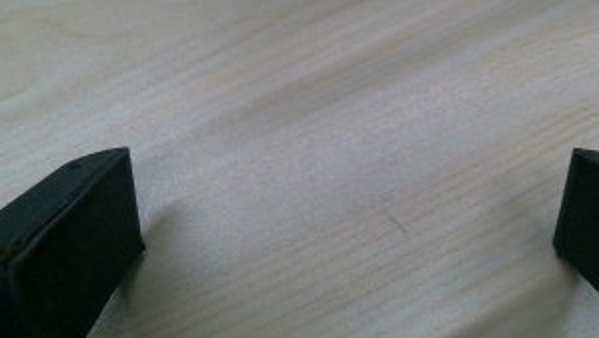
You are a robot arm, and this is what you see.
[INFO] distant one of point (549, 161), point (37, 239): Point (549, 161)
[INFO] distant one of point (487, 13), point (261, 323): Point (487, 13)
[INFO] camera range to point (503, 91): 12.6 cm
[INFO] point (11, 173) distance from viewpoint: 11.7 cm
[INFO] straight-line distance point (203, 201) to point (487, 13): 10.9 cm
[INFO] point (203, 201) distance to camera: 11.3 cm
